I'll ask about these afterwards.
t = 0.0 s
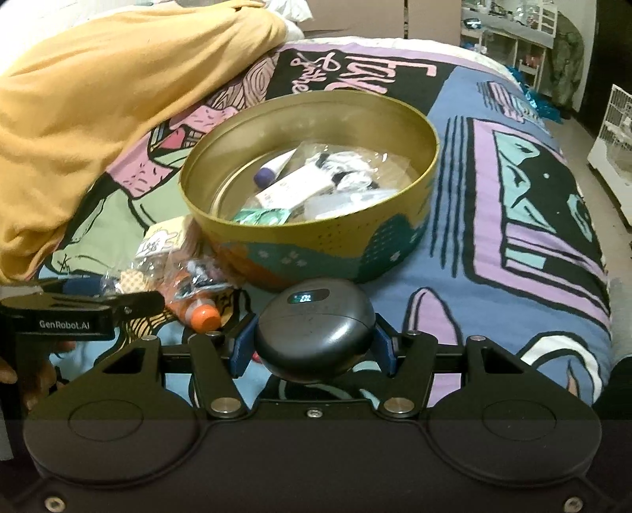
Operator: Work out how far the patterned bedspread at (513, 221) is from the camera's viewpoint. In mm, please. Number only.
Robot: 279
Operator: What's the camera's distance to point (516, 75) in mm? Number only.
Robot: 1627
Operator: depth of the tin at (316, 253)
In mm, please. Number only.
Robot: 224
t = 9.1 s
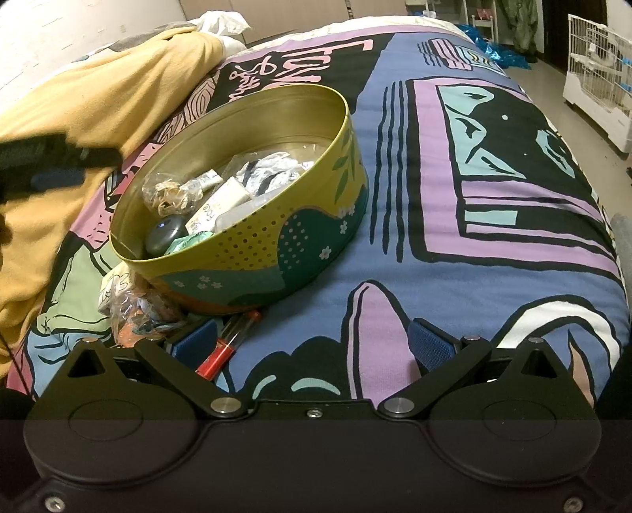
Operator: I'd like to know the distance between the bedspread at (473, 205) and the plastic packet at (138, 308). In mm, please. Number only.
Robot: 317
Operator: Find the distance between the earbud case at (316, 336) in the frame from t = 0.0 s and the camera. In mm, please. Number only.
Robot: 109
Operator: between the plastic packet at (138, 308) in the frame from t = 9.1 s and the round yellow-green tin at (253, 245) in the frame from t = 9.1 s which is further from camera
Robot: plastic packet
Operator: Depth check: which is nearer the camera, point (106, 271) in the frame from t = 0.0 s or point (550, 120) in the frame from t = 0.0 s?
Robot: point (106, 271) in the frame from t = 0.0 s
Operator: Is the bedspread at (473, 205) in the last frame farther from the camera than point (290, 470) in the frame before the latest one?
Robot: yep
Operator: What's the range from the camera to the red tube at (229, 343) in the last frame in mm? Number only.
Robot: 221
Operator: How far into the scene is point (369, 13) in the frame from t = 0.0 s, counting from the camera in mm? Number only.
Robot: 1537
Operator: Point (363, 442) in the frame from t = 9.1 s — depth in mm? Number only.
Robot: 45
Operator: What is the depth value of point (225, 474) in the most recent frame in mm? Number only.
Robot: 36
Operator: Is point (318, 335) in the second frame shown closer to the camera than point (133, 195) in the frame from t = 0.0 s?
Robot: yep
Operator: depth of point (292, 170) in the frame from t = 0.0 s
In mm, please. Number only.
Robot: 375
